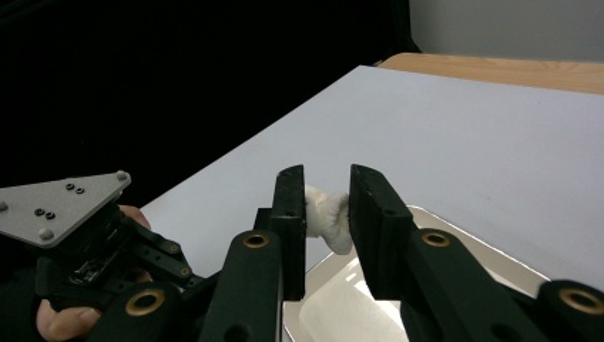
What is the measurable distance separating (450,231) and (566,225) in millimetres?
79

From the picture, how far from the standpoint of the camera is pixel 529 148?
292 mm

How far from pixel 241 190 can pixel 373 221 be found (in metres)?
0.372

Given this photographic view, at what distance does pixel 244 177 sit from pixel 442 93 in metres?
0.303

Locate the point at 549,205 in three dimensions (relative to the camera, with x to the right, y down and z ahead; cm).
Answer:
(19.5, 2.8, 24.1)

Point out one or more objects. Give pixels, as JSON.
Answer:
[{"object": "tray", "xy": [459, 232]}]

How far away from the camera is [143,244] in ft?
0.758

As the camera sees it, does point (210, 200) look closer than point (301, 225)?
No

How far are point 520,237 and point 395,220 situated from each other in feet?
0.713

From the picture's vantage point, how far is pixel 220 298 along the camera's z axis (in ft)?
0.170

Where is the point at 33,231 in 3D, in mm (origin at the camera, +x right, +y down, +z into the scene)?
(-146, 33, 167)

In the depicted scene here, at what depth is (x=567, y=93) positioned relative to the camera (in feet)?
1.068

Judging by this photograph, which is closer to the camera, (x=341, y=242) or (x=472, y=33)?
(x=341, y=242)

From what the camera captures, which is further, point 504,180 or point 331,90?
point 331,90

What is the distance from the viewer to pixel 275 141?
1.667 ft

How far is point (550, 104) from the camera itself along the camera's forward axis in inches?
12.76

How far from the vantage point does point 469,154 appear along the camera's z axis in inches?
12.45

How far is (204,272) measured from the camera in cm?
33.7
